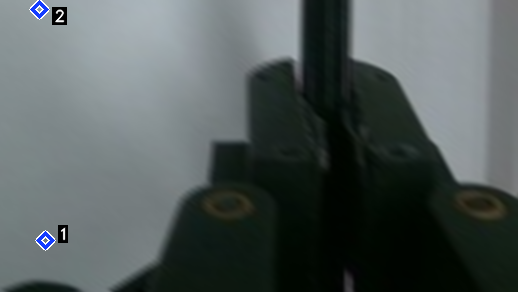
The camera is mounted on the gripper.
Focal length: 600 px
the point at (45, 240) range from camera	15.5 cm
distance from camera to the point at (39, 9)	14.8 cm
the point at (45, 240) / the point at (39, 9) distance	5.8 cm
